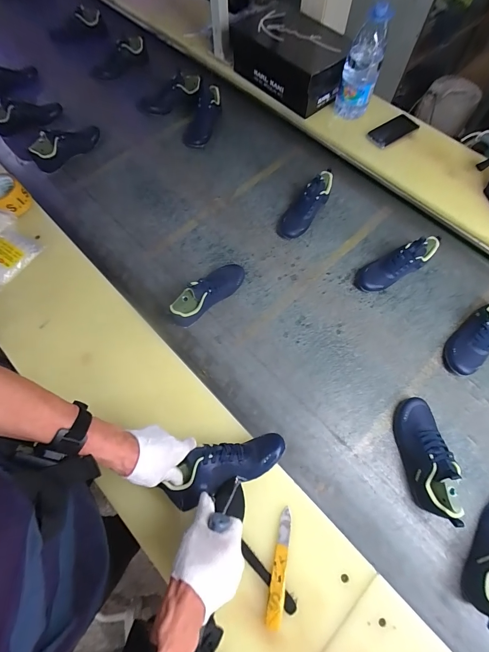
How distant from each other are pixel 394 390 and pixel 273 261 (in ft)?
1.44

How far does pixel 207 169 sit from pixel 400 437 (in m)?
0.88

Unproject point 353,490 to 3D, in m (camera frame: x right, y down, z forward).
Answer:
(0.221, 0.333, 0.608)

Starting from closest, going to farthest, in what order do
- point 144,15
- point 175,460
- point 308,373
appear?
point 175,460
point 308,373
point 144,15

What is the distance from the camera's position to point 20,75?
3.722 feet

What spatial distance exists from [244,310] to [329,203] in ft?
1.43

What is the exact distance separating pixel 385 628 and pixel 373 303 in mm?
630

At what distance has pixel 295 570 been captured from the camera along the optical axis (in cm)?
51.1

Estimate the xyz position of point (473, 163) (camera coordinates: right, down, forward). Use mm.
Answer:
(698, -495, 922)

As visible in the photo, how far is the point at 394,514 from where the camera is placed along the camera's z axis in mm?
590

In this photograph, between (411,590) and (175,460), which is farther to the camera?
(411,590)

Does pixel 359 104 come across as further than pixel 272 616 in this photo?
Yes

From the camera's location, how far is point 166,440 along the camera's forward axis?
0.47m

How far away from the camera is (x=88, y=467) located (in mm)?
394

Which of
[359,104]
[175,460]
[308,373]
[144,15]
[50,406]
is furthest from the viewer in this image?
[144,15]

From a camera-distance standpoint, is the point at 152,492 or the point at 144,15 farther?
the point at 144,15

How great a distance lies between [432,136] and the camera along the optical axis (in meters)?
0.96

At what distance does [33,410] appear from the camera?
345mm

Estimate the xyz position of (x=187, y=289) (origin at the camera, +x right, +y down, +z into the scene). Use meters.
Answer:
(-0.129, -0.084, 0.695)

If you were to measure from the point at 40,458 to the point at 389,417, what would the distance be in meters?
0.64

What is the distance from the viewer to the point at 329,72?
0.93m

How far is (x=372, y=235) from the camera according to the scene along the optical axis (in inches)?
34.01

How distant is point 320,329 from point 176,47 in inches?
49.82
